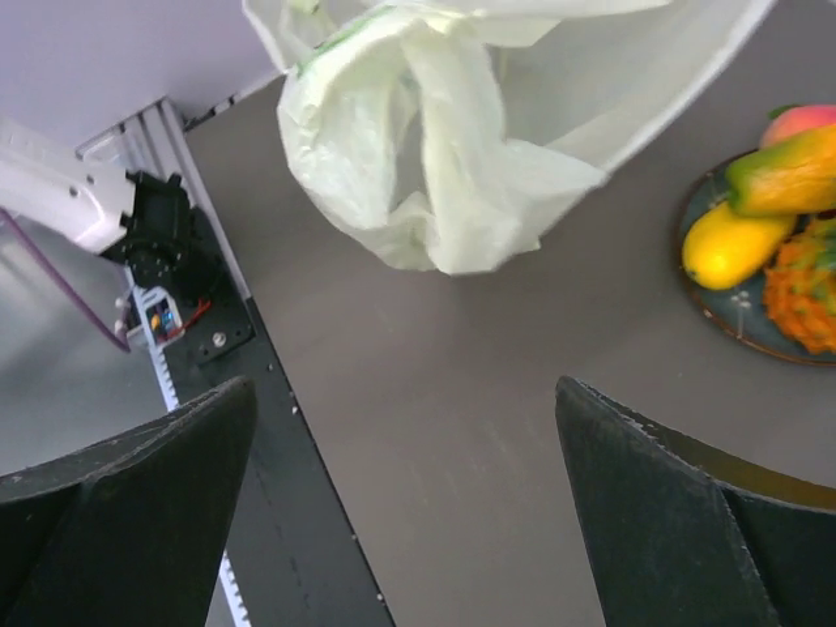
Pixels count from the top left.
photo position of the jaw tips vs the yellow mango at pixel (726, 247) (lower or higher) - lower
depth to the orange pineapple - 36.5 centimeters
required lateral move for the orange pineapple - right
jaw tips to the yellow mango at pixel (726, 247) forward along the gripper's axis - 22.3 centimeters
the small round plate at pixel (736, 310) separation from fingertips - 40.2 centimeters
